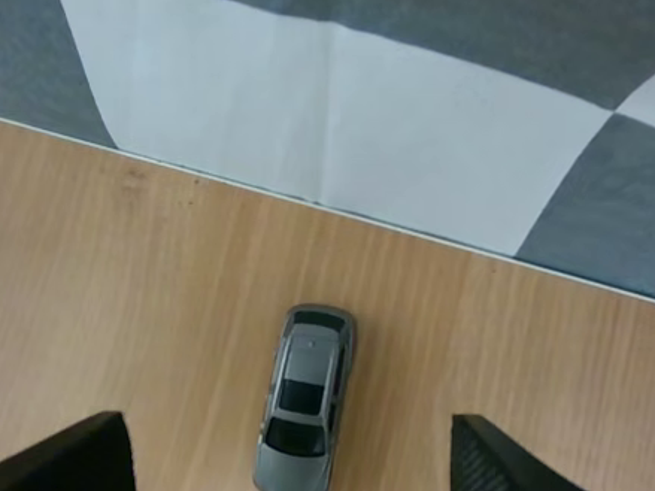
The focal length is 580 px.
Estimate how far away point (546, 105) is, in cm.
14.7
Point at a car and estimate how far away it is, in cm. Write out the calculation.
Pixel: (317, 341)
Endpoints: (267, 397), (342, 411)
Apparent span = √((342 - 267)² + (411 - 397)²) = 76 px
Real span ≈ 2.5 cm
Distance = focal length × real span / apparent span = 580 × 2.5 / 76 = 19.1 cm
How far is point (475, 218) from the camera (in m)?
0.204
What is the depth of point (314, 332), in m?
0.191
